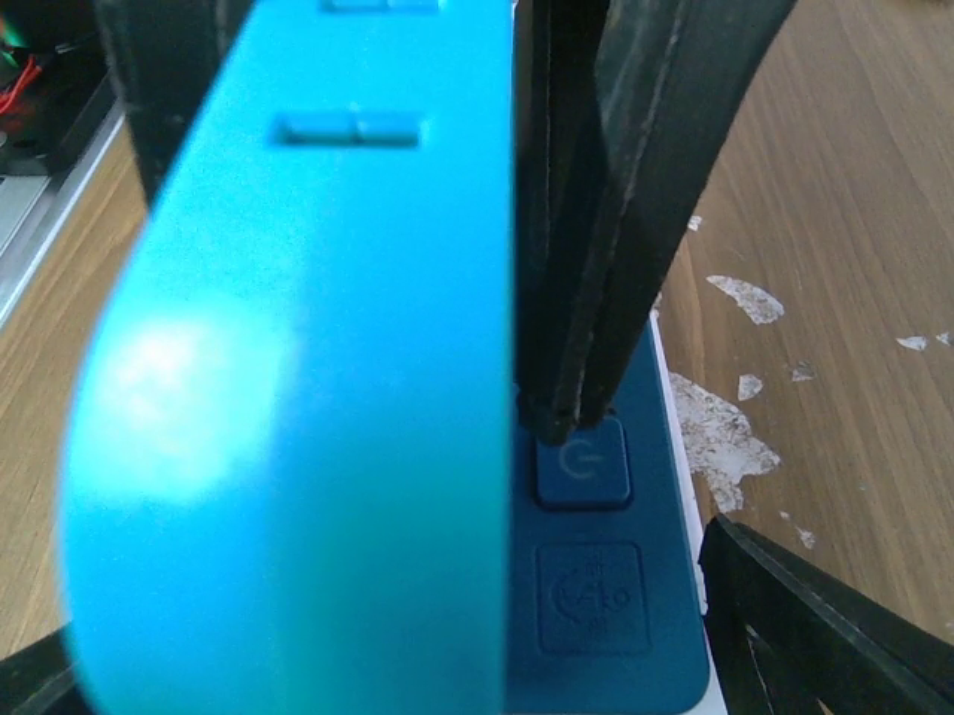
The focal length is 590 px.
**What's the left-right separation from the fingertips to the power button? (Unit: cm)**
1.3 to the right

